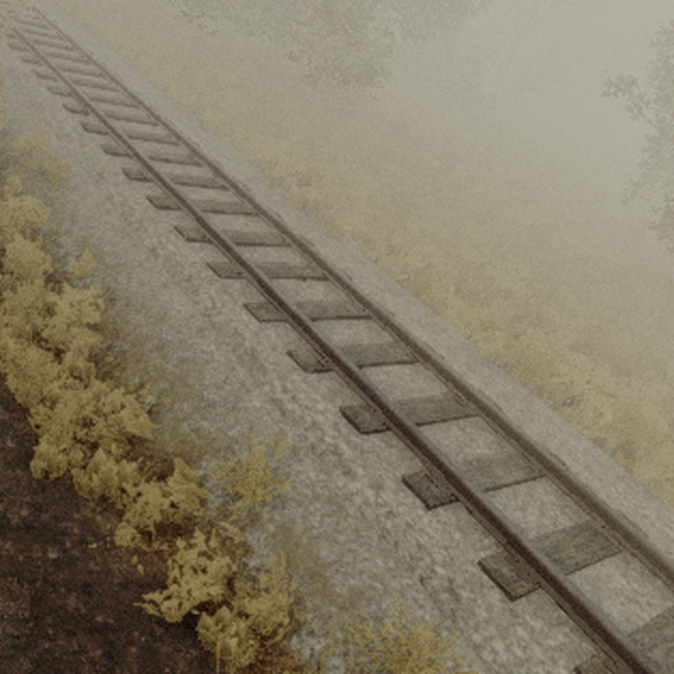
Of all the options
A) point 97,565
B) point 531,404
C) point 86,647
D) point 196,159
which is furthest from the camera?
point 196,159

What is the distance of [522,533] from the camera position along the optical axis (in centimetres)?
680

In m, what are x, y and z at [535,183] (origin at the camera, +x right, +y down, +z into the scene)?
(6.70, -5.51, 25.50)

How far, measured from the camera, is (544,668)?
589cm

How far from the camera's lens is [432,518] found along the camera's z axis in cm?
678

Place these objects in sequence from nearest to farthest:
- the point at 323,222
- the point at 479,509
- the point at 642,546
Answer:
the point at 479,509
the point at 642,546
the point at 323,222

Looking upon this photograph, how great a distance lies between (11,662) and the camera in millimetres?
4595

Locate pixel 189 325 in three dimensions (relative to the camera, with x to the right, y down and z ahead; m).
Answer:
(-1.78, -0.16, 8.02)

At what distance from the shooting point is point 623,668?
617 centimetres

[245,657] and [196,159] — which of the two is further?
[196,159]

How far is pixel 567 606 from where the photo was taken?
6477 mm

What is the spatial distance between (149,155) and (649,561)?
930cm

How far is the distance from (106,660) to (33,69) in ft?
41.6

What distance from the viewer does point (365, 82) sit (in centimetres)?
2268

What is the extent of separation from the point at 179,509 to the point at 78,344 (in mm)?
2337

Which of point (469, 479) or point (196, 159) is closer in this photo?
point (469, 479)

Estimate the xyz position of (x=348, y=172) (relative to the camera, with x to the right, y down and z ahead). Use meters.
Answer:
(0.19, -4.08, 16.91)

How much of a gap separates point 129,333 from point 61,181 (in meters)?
3.52

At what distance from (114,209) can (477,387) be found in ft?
18.7

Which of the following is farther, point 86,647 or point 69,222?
point 69,222

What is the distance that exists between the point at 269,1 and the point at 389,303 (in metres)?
18.1

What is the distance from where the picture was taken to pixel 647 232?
25.3m

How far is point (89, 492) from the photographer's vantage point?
594 cm
